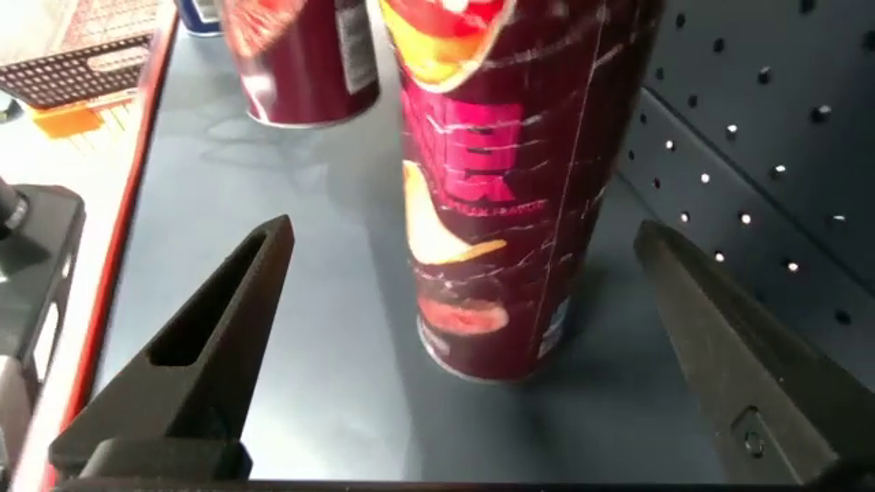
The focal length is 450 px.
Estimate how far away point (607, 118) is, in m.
0.10
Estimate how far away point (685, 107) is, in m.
0.21
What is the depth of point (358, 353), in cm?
22.7
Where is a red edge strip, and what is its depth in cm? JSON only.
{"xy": [166, 33], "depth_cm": 43.3}
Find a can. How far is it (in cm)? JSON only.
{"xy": [298, 40], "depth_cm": 18.5}
